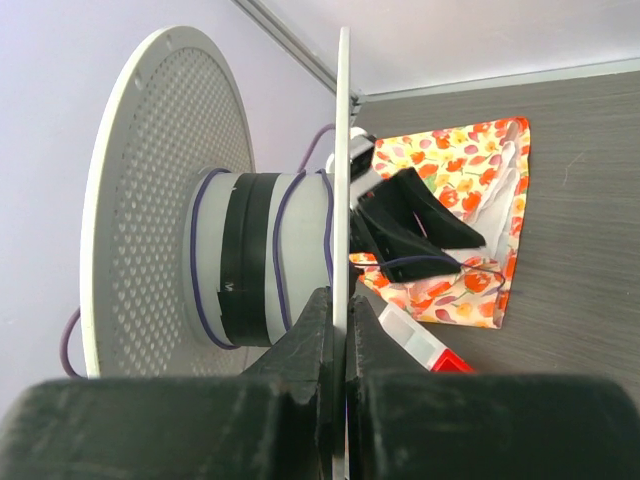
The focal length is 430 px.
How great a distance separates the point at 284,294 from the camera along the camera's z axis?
0.548 ft

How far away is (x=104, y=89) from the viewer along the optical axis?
0.802 meters

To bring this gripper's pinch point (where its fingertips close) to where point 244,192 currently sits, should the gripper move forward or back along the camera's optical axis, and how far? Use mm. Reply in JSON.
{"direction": "forward", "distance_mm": 25}

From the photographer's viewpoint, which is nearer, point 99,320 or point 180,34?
point 99,320

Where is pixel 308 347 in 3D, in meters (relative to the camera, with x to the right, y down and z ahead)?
(-0.002, 0.023, 0.091)

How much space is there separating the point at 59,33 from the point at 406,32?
1.947ft

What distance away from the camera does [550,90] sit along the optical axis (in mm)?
669

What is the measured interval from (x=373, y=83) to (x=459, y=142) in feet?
1.078

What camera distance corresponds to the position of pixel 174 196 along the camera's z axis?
0.152 meters

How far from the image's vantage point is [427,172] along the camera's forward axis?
2.554ft

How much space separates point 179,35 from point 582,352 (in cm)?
53.0

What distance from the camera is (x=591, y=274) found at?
515 millimetres

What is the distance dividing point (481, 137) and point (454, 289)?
271 mm

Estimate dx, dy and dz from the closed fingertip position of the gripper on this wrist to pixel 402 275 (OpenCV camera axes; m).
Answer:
(0.082, 0.019, 0.316)

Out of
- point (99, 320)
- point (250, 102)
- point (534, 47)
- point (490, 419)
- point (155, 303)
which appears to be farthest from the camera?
point (250, 102)

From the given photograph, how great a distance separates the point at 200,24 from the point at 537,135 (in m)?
0.673

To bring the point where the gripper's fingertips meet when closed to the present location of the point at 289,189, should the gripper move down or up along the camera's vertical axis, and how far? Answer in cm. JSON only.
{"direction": "up", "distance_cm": 4.0}

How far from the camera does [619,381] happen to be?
448mm

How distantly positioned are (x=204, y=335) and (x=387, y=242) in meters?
0.305

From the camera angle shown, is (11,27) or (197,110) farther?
(11,27)

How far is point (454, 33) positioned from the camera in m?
0.732

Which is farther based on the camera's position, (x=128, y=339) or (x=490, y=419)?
(x=128, y=339)

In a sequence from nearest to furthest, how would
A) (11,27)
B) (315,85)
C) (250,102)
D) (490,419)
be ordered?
(490,419) → (11,27) → (250,102) → (315,85)

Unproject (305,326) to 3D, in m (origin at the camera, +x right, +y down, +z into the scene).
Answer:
(-0.003, 0.021, 0.104)

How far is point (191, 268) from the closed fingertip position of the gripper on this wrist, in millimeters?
57

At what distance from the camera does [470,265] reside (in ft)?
2.041

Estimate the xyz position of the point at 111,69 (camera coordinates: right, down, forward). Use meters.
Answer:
(-0.372, -0.306, 0.804)
